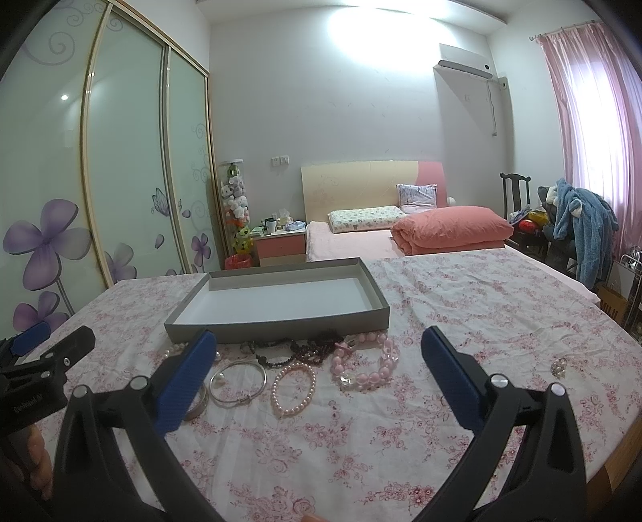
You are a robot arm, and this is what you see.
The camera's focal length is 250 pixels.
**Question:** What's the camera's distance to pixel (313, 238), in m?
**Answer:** 1.933m

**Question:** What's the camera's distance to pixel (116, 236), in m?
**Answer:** 0.943m

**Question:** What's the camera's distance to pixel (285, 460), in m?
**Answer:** 0.157m

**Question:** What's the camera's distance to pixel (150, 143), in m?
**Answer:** 1.200m

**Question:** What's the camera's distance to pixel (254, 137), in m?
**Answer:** 2.180m

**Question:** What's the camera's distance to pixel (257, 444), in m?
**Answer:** 0.173m

